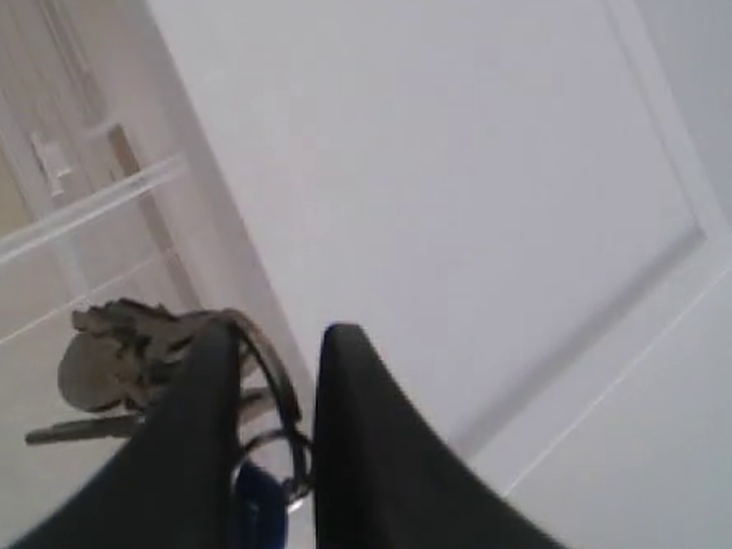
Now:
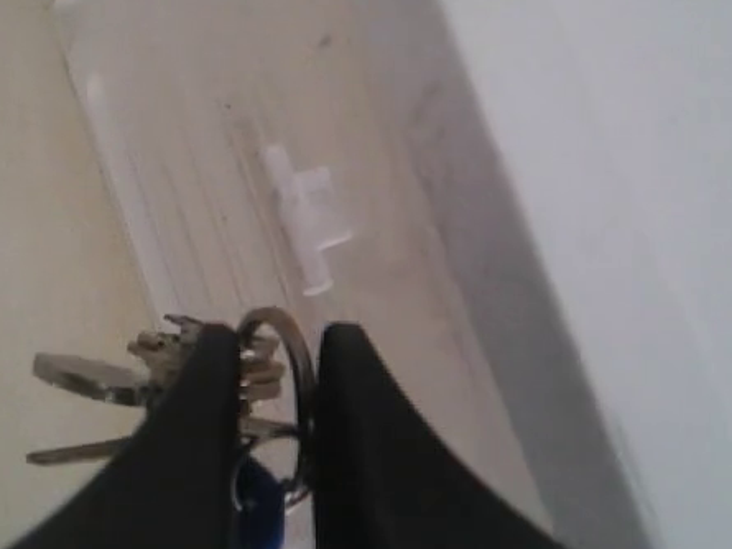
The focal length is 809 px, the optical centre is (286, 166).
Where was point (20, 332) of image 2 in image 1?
out of view
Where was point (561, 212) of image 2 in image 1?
out of view
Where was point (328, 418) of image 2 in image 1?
on the gripper
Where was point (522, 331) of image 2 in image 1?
out of view
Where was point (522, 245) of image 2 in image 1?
out of view
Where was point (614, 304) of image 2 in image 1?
out of view
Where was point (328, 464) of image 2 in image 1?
on the gripper
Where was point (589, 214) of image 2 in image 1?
out of view
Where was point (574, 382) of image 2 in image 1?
out of view
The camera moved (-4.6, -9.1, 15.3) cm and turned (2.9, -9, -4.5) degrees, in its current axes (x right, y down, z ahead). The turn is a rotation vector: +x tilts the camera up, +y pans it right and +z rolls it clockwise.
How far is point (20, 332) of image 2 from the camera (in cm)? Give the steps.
Match in image 1: out of view, so can't triangulate
Depth ~ 29.3 cm
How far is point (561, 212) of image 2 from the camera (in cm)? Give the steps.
Match in image 1: out of view, so can't triangulate
Depth ~ 10.3 cm
